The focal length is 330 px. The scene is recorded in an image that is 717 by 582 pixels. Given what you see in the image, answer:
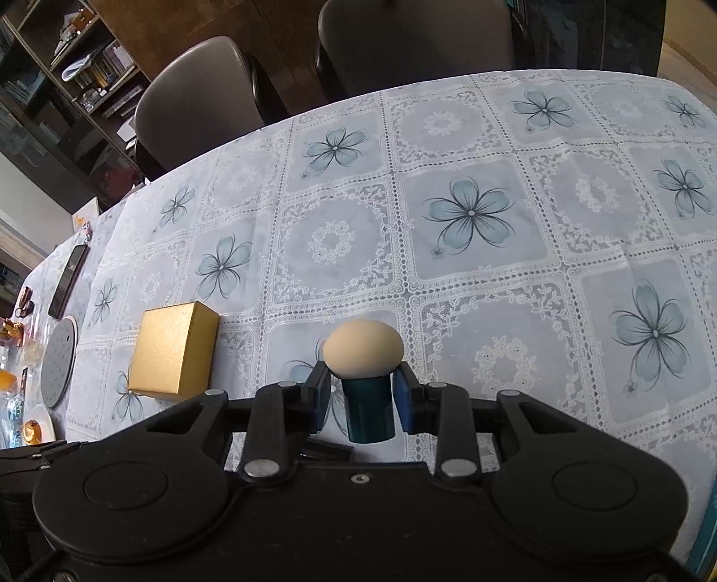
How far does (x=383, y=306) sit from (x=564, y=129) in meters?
0.275

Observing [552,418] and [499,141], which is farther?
[499,141]

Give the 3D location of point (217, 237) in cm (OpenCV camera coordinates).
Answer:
(-16.6, -6.3, 36.0)

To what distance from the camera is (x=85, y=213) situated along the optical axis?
1709mm

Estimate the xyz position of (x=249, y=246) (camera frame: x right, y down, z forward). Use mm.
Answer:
(-116, -47, 335)

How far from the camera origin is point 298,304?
28.3 centimetres

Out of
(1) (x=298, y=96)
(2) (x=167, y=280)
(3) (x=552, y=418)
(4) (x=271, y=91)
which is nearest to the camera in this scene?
(3) (x=552, y=418)

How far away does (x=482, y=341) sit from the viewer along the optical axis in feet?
0.731

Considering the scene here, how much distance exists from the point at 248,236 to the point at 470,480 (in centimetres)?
33.5

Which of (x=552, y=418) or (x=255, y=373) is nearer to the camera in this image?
(x=552, y=418)

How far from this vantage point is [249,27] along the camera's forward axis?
3.177 ft

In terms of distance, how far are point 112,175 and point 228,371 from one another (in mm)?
2297

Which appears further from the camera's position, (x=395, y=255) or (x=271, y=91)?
(x=271, y=91)

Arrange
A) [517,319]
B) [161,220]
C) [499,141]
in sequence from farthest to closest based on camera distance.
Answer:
[161,220] > [499,141] > [517,319]

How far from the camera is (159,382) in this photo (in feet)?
0.817

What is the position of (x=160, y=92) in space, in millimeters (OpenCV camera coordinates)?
(-637, -637, 783)

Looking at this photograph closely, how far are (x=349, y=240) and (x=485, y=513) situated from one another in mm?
268

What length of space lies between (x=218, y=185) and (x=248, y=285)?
19.1 cm

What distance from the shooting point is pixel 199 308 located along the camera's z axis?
277 millimetres

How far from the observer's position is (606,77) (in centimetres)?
30.0

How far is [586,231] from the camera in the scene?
230 mm

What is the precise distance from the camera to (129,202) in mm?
508

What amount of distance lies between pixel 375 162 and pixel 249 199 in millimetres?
152
